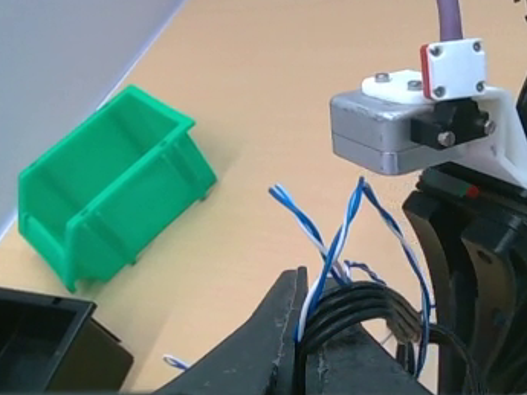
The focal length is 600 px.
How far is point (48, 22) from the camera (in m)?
0.672
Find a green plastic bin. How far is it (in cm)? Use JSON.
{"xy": [112, 185], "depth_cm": 50.8}
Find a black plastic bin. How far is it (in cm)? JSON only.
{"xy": [23, 342], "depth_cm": 52.7}
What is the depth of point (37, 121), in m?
0.678
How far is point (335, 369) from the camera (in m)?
0.086
